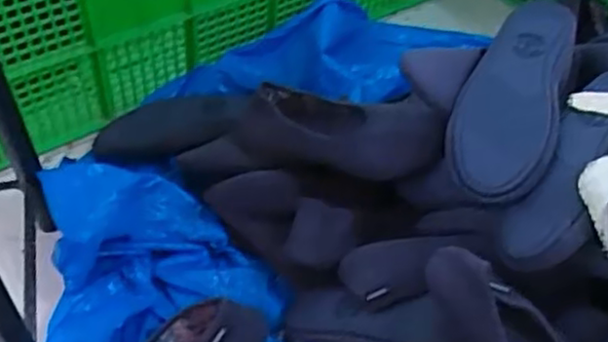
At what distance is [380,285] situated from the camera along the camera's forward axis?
74.4cm

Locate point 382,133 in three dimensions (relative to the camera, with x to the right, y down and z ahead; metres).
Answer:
(0.087, -0.042, 0.785)

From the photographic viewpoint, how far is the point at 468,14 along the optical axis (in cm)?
130.0

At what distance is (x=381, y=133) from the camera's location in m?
0.787

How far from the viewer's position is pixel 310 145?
0.830 meters

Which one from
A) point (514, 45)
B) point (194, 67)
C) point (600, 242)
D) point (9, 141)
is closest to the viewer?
point (600, 242)

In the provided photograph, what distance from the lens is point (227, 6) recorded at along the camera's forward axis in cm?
102.9

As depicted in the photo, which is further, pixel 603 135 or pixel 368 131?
pixel 368 131

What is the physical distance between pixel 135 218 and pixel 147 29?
10.69 inches

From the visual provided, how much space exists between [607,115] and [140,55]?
26.11 inches

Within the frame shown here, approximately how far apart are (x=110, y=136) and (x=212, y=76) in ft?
0.557

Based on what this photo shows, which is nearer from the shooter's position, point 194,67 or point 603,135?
point 603,135

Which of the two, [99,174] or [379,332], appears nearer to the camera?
[379,332]

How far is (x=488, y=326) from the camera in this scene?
649 mm

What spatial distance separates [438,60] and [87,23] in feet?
1.540

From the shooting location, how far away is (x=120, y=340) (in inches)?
32.23

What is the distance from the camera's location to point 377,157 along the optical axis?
0.793m

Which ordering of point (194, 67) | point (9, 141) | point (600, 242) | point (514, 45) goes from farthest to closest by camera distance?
1. point (194, 67)
2. point (9, 141)
3. point (514, 45)
4. point (600, 242)

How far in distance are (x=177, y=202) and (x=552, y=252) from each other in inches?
18.38

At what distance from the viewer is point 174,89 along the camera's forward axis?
41.18 inches

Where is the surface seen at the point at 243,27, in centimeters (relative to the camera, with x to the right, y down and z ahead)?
(-9.4, -22.1, 108.7)

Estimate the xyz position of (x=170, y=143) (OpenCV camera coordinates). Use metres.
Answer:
(-0.181, -0.037, 0.960)

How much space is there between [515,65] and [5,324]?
532 mm
